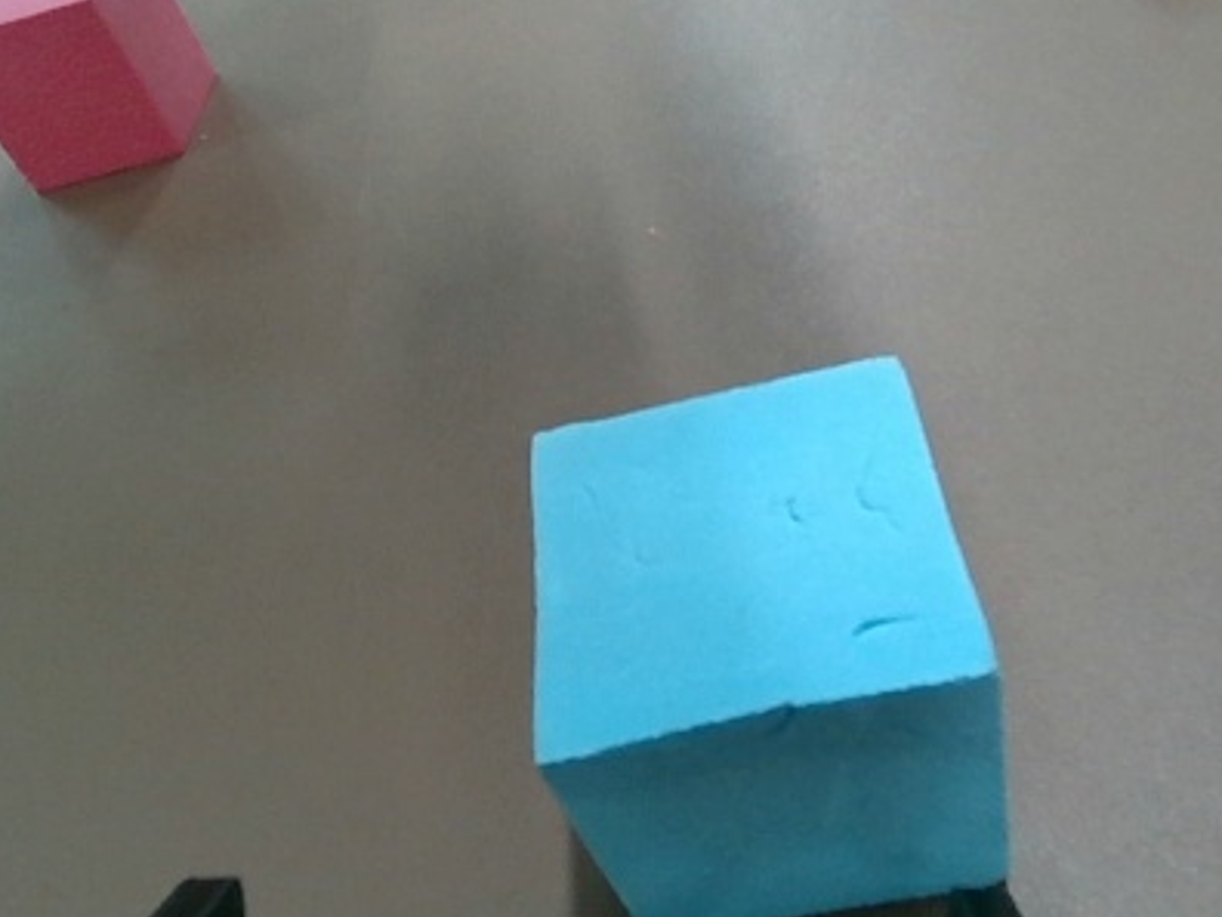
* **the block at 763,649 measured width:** 6 centimetres
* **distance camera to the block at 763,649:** 16 centimetres
